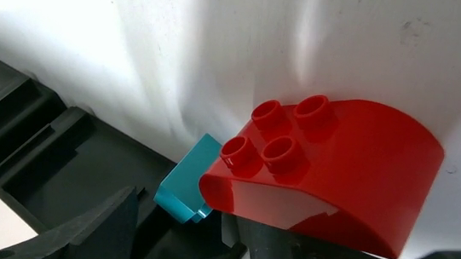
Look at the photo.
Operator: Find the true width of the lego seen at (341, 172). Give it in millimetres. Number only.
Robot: 49
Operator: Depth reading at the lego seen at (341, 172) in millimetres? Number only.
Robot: 72
